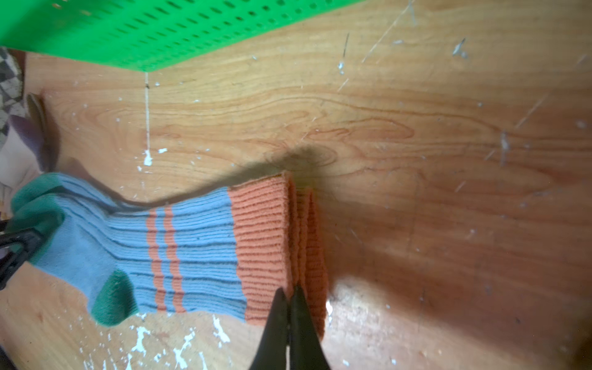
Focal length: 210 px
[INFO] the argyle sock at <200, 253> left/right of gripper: left
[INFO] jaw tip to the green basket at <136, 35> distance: 14.9 centimetres
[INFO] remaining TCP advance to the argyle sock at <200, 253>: 4.7 centimetres
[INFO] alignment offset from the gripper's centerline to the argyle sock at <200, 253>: left: 6.4 centimetres / down: 2.0 centimetres
